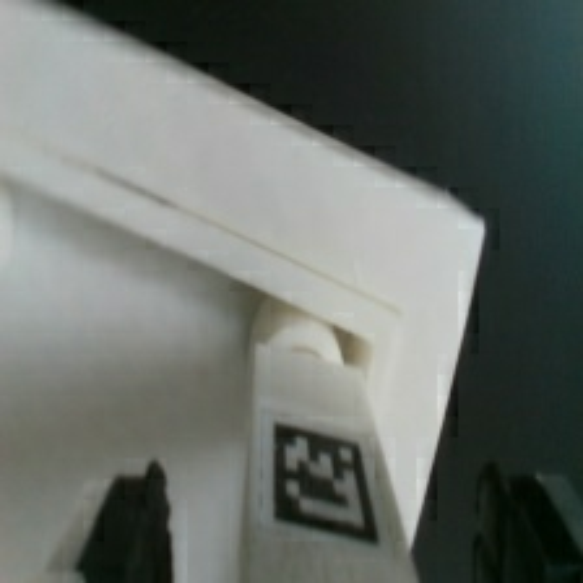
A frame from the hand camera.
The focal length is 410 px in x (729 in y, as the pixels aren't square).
**Question:** Less than 140 mm from the camera: is that where the surface at <79, 89> is? (yes/no)
**Answer:** Yes

**Question:** Checking: how far is the surface at <277, 180> from the surface at <344, 477> in millimetres? A rough figure will do. Tell me briefly.
**Answer:** 51 mm

**Question:** From the camera's point of view, how much farther is the surface at <274, 40> than the surface at <344, 477> in millimetres? A rough figure will do. Answer in a sentence.
**Answer:** The surface at <274, 40> sits 50 mm further back.

**Question:** Range to the surface at <61, 136> in millimetres? A rough figure will do. Tell me briefly.
**Answer:** Depth: 109 mm.

